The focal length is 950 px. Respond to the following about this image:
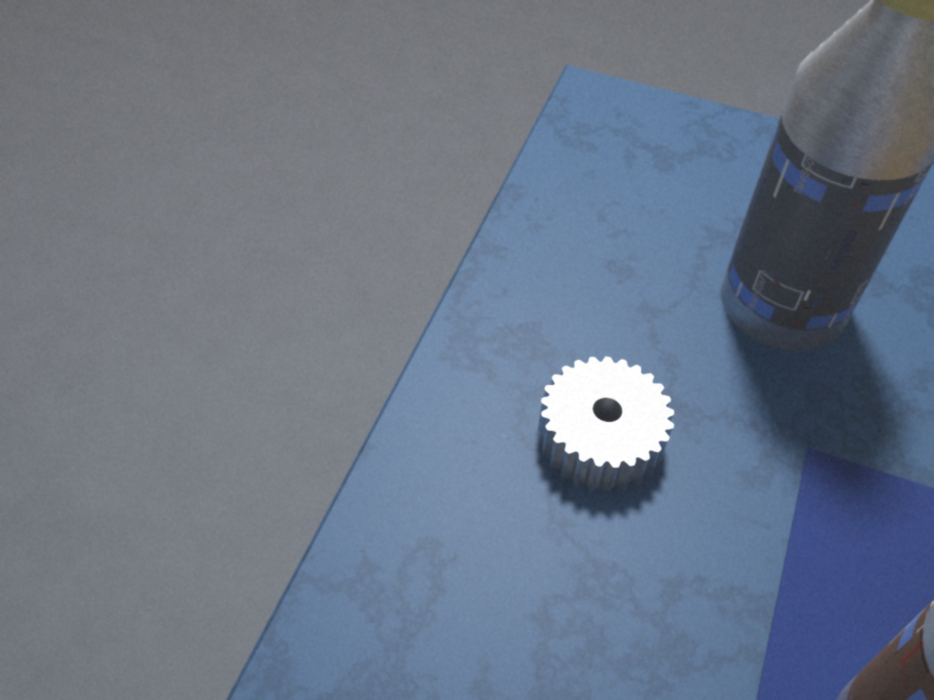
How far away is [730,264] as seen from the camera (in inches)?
17.40

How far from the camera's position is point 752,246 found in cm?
41.2

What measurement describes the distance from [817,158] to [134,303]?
141.7 centimetres

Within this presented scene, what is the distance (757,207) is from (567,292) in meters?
0.10

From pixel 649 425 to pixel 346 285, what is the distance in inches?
50.64

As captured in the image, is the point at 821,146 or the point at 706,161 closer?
the point at 821,146

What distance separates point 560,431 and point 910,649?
149 millimetres

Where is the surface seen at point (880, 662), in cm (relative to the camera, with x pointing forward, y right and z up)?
(30.3, 13.1, -9.9)

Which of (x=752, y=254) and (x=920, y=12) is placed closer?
(x=920, y=12)

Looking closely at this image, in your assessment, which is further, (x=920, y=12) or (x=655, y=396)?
(x=655, y=396)

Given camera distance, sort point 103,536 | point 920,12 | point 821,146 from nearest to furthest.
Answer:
point 920,12, point 821,146, point 103,536

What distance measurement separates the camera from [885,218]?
0.37 meters

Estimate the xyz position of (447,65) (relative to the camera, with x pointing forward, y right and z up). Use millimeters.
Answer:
(2013, -42, 601)

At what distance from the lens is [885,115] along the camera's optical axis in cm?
33.6

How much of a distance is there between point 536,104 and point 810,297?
160.6cm

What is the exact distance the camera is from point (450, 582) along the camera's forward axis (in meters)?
0.36

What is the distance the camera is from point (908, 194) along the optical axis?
1.202ft

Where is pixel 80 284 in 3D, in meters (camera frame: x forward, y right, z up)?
(1.620, -0.657, 0.112)

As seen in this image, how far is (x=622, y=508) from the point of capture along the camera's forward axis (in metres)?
0.39

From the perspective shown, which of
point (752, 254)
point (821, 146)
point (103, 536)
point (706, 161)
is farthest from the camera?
point (103, 536)

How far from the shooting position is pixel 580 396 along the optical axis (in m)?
0.39

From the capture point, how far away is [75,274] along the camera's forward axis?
1633 mm

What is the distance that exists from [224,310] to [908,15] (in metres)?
1.39
